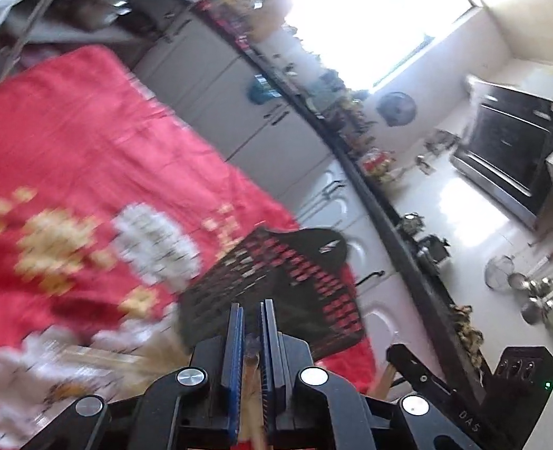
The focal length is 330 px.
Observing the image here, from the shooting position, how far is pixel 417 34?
7.213 ft

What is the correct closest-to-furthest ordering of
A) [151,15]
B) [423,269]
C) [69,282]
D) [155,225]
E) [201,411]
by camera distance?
[201,411] < [69,282] < [155,225] < [423,269] < [151,15]

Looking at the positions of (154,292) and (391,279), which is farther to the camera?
(391,279)

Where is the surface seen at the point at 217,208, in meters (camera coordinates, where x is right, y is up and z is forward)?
(-0.090, 0.027, 0.500)

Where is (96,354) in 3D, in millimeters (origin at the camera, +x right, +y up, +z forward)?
(-132, -96, 200)

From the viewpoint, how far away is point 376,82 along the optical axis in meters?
2.384

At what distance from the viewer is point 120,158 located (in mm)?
379

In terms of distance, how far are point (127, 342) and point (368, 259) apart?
3.163 feet

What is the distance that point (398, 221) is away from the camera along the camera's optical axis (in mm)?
1612

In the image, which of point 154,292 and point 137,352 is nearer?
point 137,352

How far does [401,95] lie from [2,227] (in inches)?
104.80

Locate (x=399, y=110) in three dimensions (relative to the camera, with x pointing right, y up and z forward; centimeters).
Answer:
(99.8, 91.7, 237.4)

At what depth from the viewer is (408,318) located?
0.785 m

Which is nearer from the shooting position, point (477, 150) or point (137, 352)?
point (137, 352)

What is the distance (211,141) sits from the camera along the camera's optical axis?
198.6 centimetres

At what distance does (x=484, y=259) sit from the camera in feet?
4.333

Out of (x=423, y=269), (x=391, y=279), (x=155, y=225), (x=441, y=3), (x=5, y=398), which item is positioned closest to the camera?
(x=5, y=398)

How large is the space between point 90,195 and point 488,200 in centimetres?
184.4

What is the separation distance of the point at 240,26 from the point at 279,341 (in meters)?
2.337

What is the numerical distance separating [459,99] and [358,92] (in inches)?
36.76

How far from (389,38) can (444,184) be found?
1.296 m

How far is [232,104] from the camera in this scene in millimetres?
1862

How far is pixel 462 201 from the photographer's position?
168.0 centimetres
